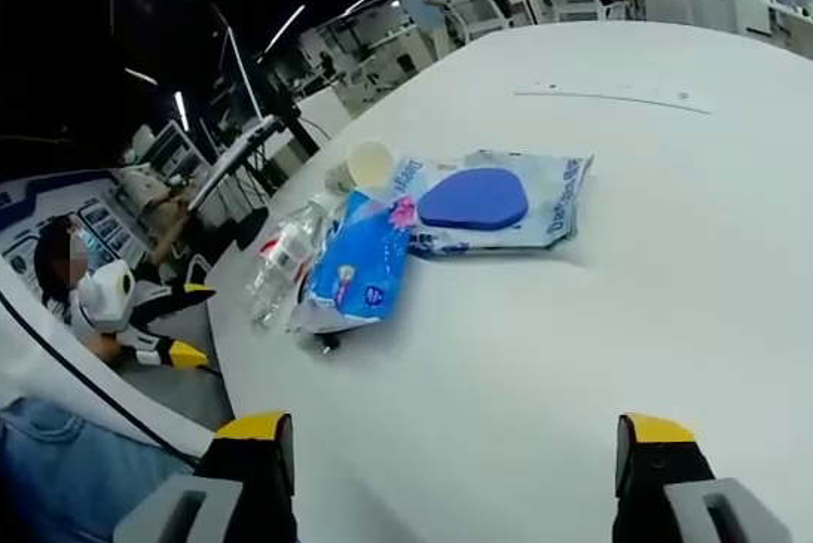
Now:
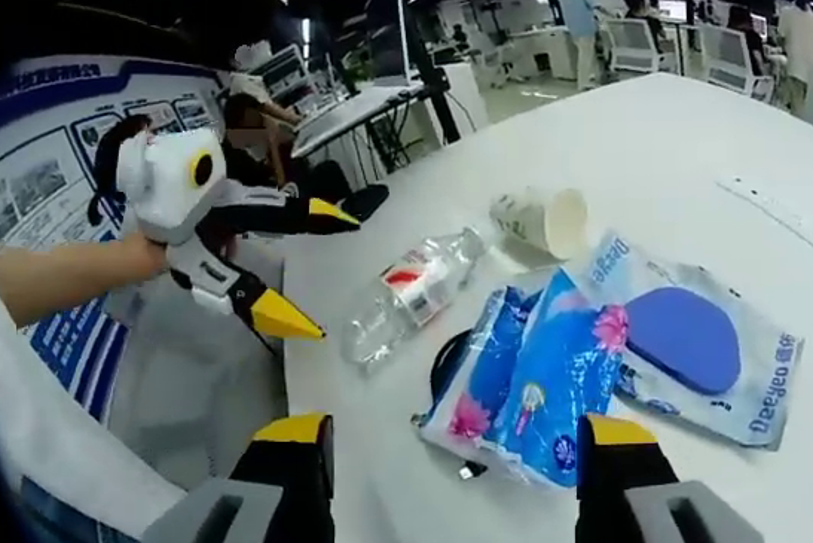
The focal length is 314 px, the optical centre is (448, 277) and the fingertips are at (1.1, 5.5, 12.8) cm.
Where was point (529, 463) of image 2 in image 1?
[349, 312]
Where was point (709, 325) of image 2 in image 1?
[492, 182]
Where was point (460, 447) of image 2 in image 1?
[308, 323]
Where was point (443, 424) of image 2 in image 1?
[298, 316]
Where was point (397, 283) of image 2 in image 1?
[266, 250]
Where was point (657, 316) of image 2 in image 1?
[447, 194]
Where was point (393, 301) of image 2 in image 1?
[265, 263]
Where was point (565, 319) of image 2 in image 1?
[368, 221]
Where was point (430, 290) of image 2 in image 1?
[288, 248]
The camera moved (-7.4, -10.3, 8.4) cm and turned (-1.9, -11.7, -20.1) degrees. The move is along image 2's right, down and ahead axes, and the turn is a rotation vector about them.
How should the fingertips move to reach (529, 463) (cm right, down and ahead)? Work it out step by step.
Same point in image 1: (349, 312)
Lens distortion: too large to triangulate
Depth ≈ 14.8 cm
Right of the camera ≈ 4.5 cm
Down from the camera ≈ 10.3 cm
From the fingertips = (right, down, depth) - fingertips = (4.5, 10.3, 14.8) - (1.1, 5.5, 12.8) = (3.4, 4.8, 2.0) cm
Is that point where the fingertips would close? no
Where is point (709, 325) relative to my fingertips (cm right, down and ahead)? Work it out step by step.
Same point in image 1: (492, 182)
Lens distortion: too large to triangulate
Depth ≈ 17.3 cm
Right of the camera ≈ 19.6 cm
Down from the camera ≈ 3.6 cm
From the fingertips = (right, down, depth) - fingertips = (19.6, 3.6, 17.3) - (1.1, 5.5, 12.8) = (18.5, -1.9, 4.5) cm
Is that point where the fingertips would close? no
